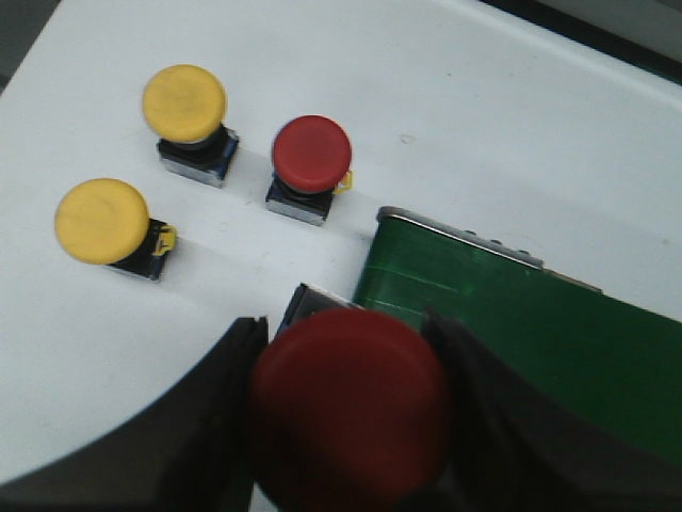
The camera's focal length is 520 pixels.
Q1. If this image were shown on a transparent display and viewed from its back, is the yellow button @ (102, 216) to the right or left of the red button @ (311, 148)?
A) left
B) right
A1. B)

Q2. If the picture were reflected across its vertical centre line, is the red button @ (311, 148) then to the right or left of the yellow button @ (102, 216)?
A) right
B) left
A2. B)

